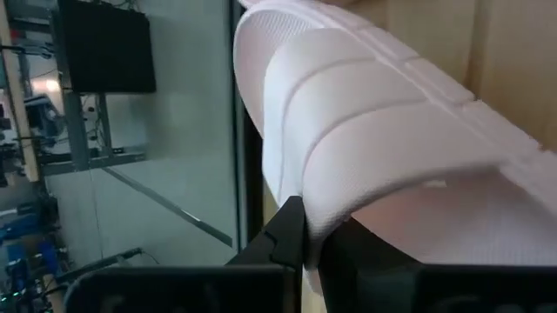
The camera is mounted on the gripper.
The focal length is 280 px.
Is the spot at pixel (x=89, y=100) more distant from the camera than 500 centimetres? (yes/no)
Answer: no
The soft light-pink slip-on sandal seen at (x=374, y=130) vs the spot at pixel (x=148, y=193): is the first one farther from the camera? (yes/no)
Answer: no
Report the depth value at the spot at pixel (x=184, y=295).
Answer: 3.6 centimetres
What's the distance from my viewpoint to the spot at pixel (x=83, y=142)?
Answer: 229.8 centimetres
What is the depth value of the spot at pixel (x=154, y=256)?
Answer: 302.2 centimetres
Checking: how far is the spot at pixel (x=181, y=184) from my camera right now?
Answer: 231.7 centimetres
